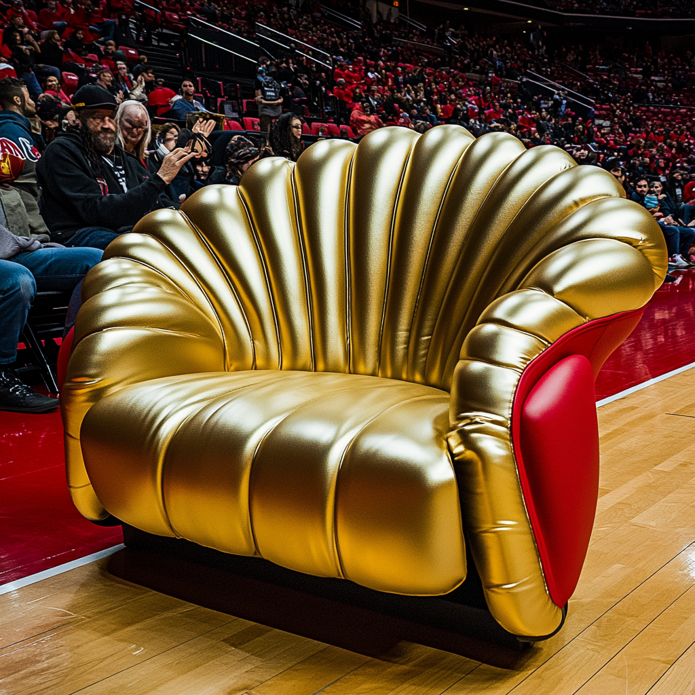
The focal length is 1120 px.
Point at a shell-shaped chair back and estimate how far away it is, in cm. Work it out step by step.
Location: (375, 248)
Endpoints: (180, 286), (622, 192)
Span in the image = √((622 - 180)² + (286 - 192)²) = 452 px
True span ≈ 114.3 cm
Depth = focal length · true span / span in the image = 1120 · 114.3 / 452 = 283.2 cm
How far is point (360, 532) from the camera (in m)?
2.09
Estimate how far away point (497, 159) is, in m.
2.72
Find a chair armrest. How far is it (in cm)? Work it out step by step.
Location: (497, 402)
Endpoints: (495, 616), (586, 238)
Span in the image = √((586 - 495)² + (616 - 238)²) = 389 px
True span ≈ 73.5 cm
Depth = focal length · true span / span in the image = 1120 · 73.5 / 389 = 211.6 cm
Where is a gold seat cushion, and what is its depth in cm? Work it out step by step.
Location: (289, 470)
Endpoints: (81, 431), (459, 503)
Span in the image = √((459 - 81)² + (503 - 431)²) = 385 px
True span ≈ 76.2 cm
Depth = focal length · true span / span in the image = 1120 · 76.2 / 385 = 221.7 cm
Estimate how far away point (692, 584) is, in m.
2.52
